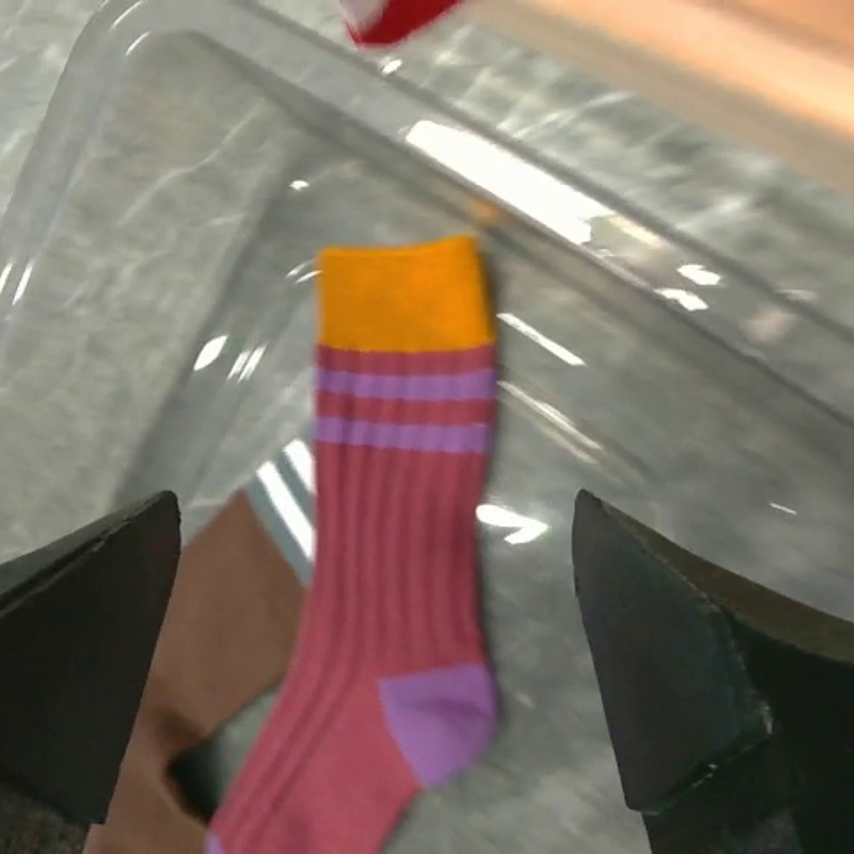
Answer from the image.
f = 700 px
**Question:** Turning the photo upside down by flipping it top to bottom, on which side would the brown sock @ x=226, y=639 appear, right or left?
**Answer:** Left.

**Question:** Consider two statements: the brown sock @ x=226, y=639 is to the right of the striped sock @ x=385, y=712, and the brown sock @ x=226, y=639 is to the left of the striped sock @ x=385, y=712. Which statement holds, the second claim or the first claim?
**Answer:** The second claim.

